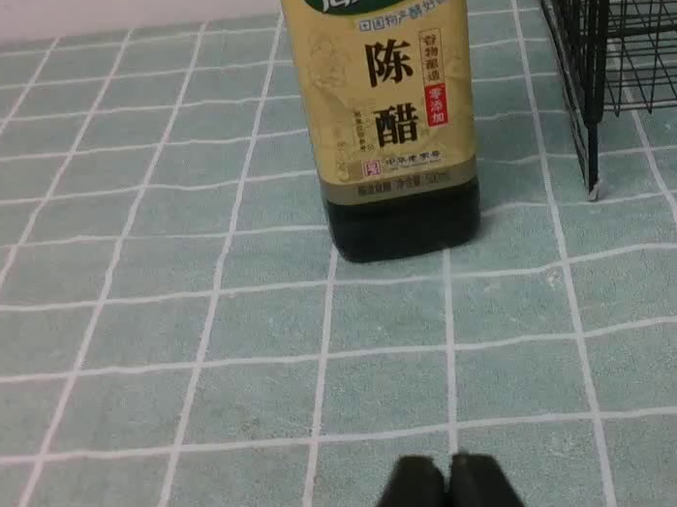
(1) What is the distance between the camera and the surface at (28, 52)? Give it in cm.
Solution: 57.3 cm
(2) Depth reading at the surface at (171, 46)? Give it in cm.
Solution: 55.4 cm
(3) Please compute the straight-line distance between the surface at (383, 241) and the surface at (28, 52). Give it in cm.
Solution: 32.1 cm
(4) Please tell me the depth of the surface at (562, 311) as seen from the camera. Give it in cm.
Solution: 32.6 cm
